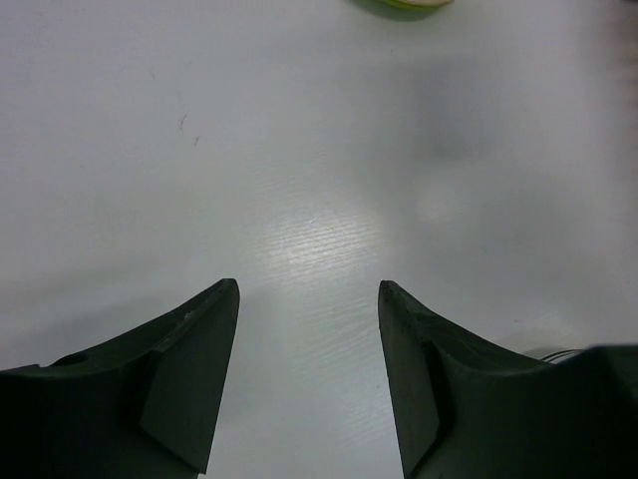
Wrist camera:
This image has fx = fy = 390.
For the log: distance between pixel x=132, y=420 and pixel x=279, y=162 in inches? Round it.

In the real scene, pixel x=132, y=420 and pixel x=279, y=162 are separated by 9 inches, point to point.

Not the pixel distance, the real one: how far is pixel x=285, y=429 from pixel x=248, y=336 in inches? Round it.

Pixel x=248, y=336 lies at a distance from pixel x=285, y=429 of about 3 inches.

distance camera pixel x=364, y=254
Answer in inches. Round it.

In this image, the depth of pixel x=364, y=254 is roughly 12 inches.

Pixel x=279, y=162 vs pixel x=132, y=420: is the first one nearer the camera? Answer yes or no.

No

